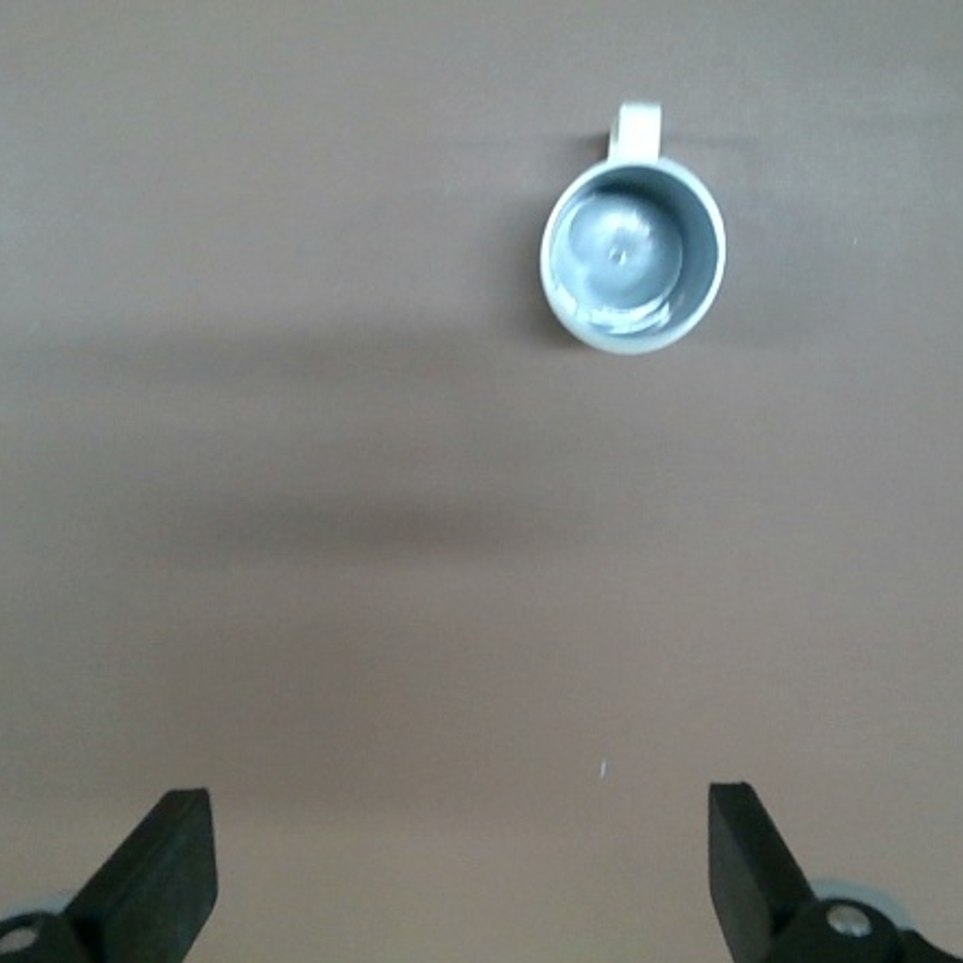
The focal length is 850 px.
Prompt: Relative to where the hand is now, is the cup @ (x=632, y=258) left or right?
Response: I'm going with right.

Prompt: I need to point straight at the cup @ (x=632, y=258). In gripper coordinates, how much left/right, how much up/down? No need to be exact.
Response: The gripper should go 3 in to the right and 6 in up.

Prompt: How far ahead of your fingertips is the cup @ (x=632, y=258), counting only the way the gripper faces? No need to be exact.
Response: Still 12 in.

